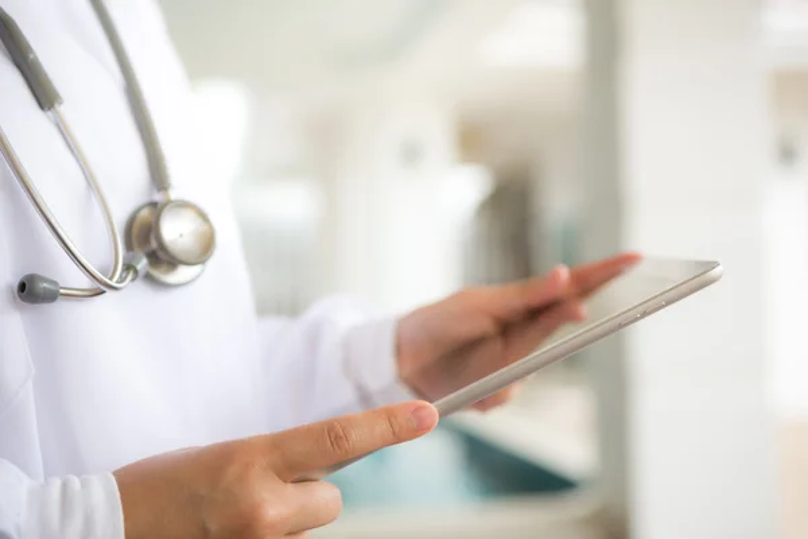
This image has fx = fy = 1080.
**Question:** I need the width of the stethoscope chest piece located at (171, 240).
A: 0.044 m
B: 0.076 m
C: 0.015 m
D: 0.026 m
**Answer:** A

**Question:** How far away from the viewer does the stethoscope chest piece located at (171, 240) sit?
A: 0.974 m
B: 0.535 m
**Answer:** B

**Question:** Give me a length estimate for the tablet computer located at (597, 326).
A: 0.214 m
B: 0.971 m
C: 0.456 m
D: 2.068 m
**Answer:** A

